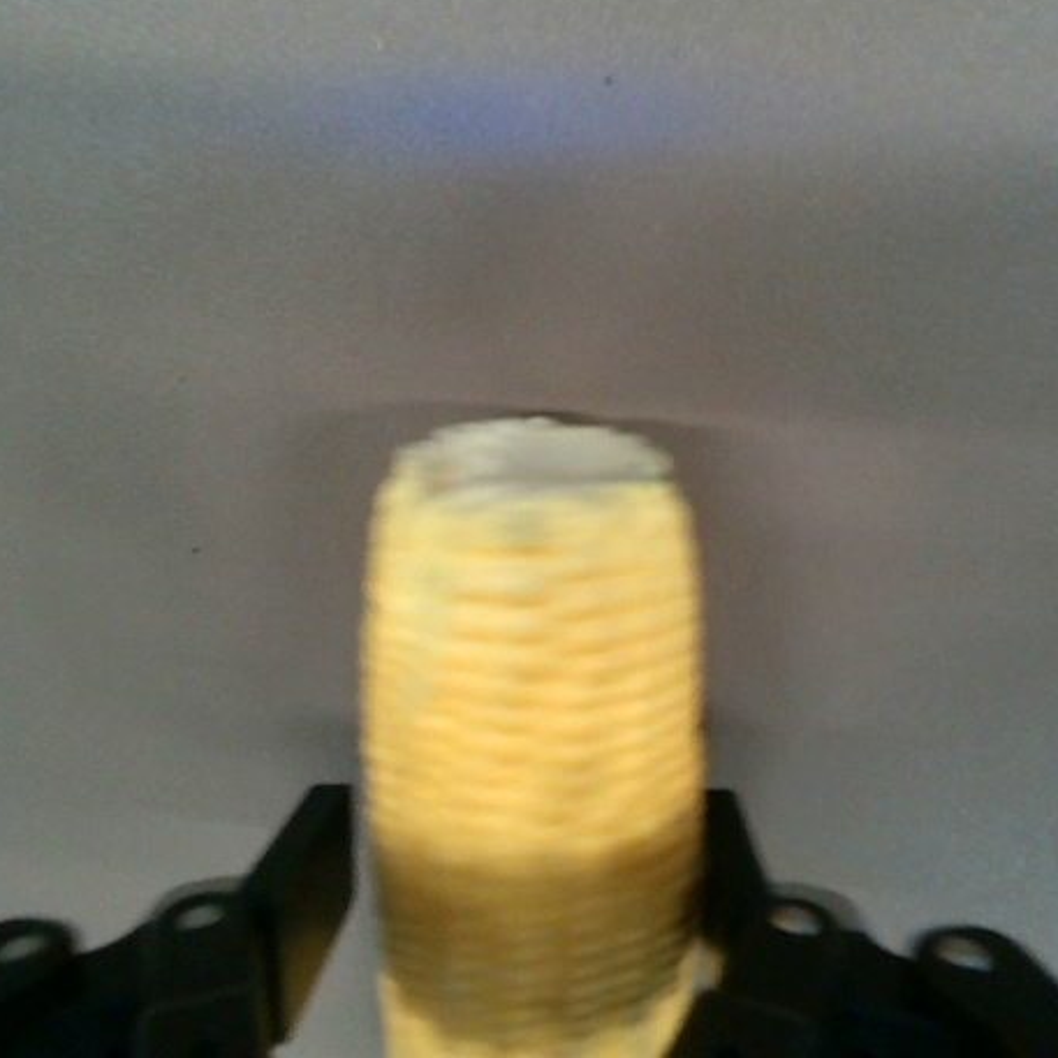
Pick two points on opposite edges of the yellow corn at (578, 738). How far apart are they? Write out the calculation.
Real size ≈ 4.7 cm
Edge pixels: (364, 744), (699, 735)
Apparent size = sqrt((699 - 364)^2 + (744 - 735)^2) = 335 px
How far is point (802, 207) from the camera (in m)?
0.113
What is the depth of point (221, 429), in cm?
13.2
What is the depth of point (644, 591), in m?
0.114
